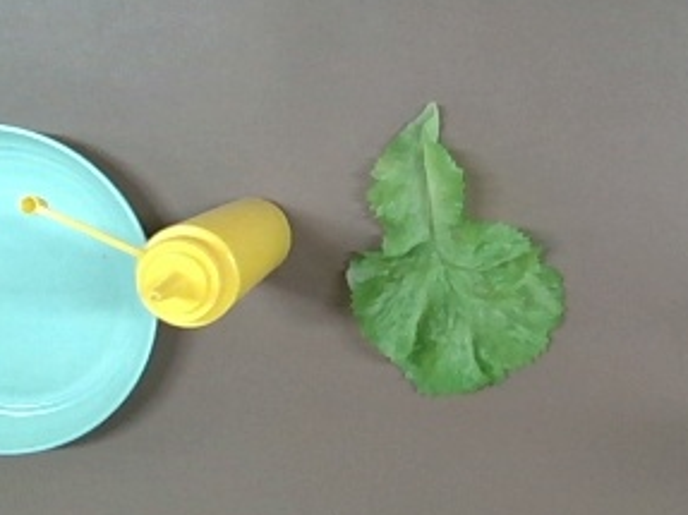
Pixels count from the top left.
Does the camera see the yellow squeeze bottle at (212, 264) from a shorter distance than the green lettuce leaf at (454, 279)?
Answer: yes
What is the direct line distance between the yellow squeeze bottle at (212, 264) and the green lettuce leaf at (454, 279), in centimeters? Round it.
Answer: 18 centimeters
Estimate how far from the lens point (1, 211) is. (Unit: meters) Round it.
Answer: 0.58 meters
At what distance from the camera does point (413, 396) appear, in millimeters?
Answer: 572 millimeters
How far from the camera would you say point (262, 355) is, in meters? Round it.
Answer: 0.58 meters
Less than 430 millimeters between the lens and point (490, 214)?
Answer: no
